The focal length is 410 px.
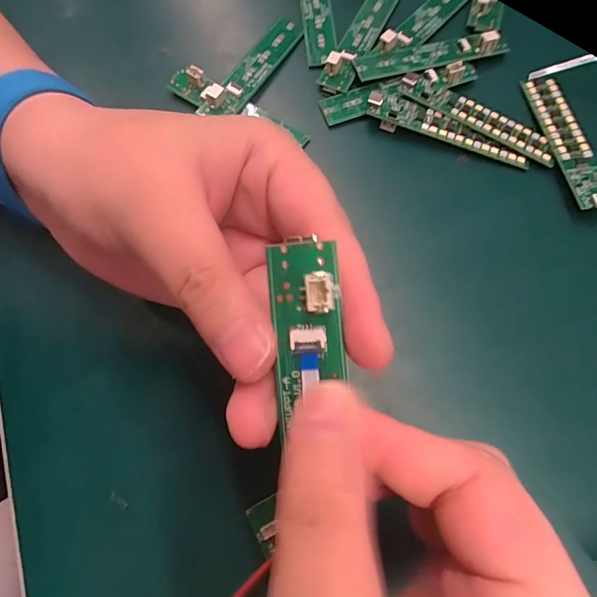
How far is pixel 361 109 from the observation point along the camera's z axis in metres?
0.208

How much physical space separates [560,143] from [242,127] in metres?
0.164

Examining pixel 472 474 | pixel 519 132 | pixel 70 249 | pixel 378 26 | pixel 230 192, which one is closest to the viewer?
pixel 472 474

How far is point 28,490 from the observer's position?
0.533ft

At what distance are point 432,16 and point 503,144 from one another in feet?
0.296

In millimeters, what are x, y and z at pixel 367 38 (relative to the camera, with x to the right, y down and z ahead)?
(38, -141, 220)

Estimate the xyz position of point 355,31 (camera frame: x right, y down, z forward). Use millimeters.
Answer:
(31, -146, 223)

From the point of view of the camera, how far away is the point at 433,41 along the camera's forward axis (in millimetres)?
220

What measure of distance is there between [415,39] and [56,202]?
0.203 m

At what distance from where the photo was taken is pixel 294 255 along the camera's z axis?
9.7 cm

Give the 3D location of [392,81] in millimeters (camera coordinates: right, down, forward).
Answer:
(49, -113, 212)

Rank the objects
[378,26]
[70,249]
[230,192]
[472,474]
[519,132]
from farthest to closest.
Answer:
[378,26]
[519,132]
[70,249]
[230,192]
[472,474]

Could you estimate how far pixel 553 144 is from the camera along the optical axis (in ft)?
0.639

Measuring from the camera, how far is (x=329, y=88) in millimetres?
214

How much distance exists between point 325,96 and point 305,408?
0.597 feet

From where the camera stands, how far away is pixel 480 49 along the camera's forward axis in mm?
213

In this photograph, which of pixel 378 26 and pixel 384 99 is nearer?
pixel 384 99

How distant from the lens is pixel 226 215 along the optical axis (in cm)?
12.3

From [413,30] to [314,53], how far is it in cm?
5.6

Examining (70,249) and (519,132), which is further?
(519,132)

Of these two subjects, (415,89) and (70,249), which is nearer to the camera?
(70,249)

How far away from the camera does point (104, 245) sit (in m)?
0.118
